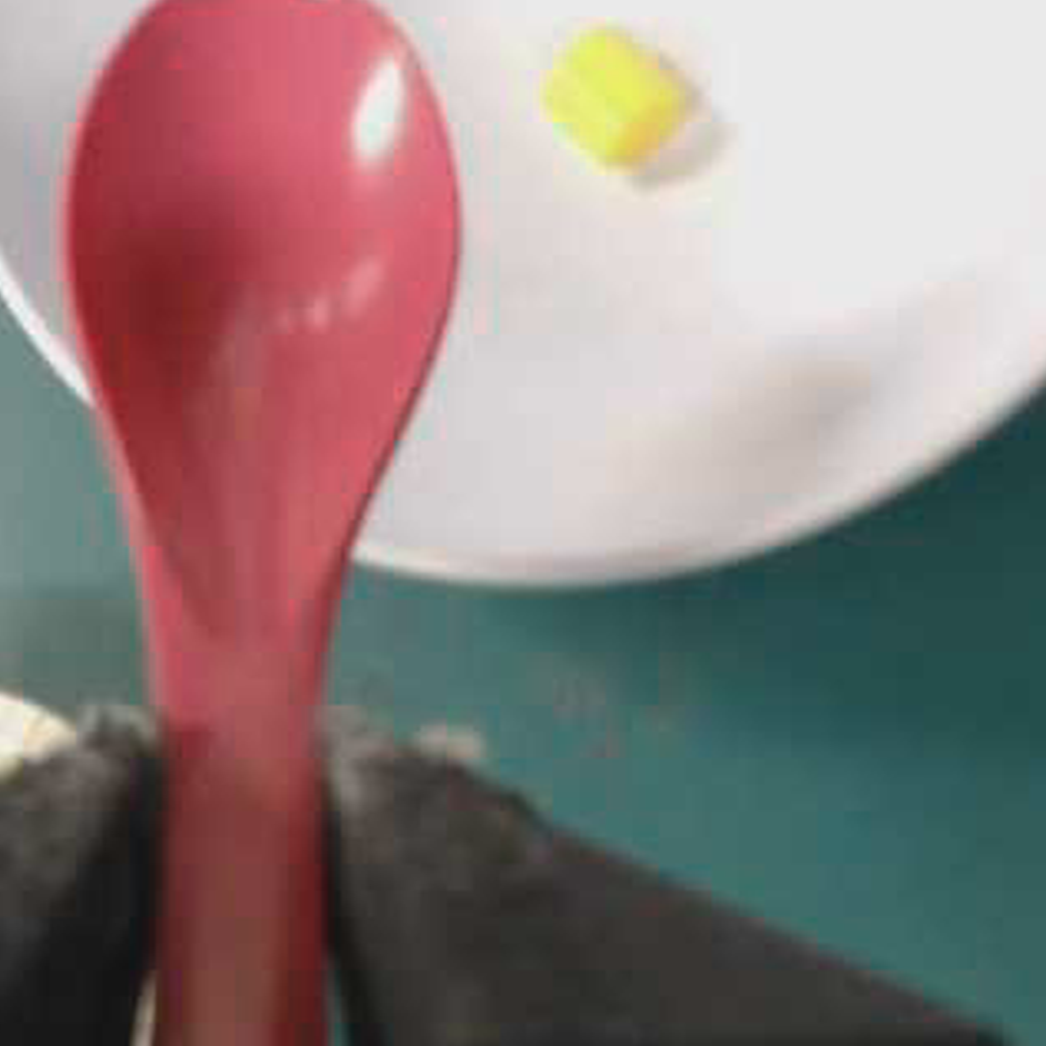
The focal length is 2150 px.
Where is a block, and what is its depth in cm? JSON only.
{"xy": [610, 100], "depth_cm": 27.7}
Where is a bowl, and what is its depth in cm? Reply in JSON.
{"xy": [948, 289], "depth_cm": 25.8}
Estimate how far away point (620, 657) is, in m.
0.29
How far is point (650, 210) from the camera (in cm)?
28.5
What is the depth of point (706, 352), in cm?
27.8
